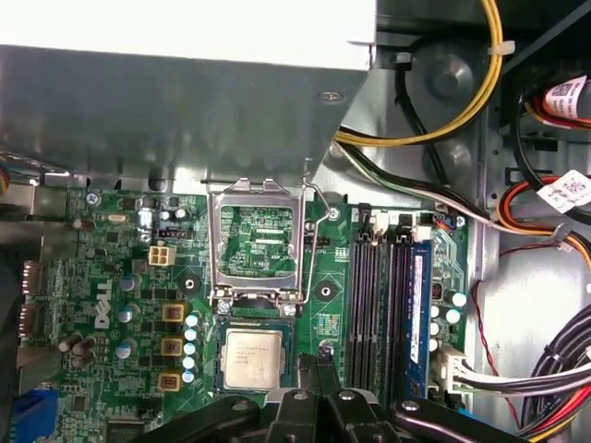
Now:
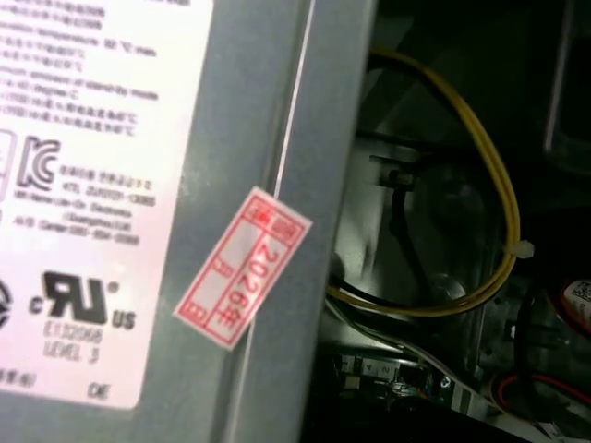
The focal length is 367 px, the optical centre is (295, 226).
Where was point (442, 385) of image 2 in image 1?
[458, 224]
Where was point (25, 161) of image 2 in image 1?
out of view
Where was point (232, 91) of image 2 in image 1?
out of view
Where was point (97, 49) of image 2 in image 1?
out of view
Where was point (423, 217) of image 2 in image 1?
[423, 92]
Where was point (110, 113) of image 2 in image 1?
out of view
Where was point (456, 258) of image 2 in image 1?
hidden
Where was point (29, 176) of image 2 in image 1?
out of view
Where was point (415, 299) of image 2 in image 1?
[425, 161]
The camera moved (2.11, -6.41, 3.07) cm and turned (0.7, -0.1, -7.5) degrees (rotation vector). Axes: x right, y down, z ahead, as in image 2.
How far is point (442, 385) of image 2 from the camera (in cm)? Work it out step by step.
Same point in image 1: (458, 224)
Lens distortion: small
Corrected for the turn = (458, 224) rotated by (-0.7, 0.1, 7.5) degrees = (457, 250)
Parallax in y = 250 - 385 = -135 px
Pixels from centre = 250 - 226 = 24 px
Depth = (focal length * move down - pixels from centre * move ahead) / parallax = (367 * (-6.41) - 24 * 3.07) / (-135) = (-2352.47 - 73.68) / (-135) = -2426.15 / (-135) = 18.0 cm
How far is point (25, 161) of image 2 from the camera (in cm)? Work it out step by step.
Same point in image 1: out of view, so can't triangulate
Depth ≈ 3.6 cm
